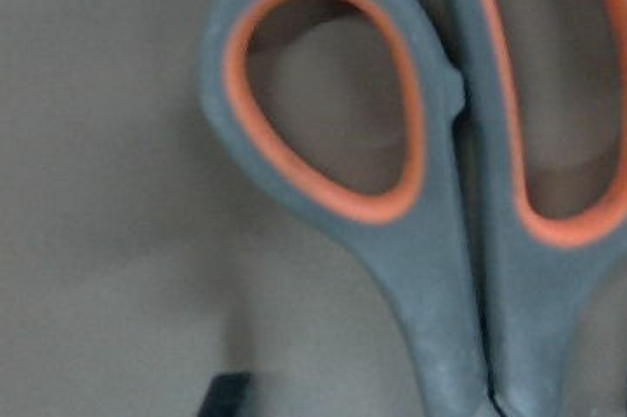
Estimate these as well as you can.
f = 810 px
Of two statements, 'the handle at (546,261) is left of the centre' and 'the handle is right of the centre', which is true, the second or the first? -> the second
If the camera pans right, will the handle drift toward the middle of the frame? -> yes
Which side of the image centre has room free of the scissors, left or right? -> left
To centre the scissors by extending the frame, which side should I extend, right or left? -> right
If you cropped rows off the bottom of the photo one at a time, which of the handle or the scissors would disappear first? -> the scissors
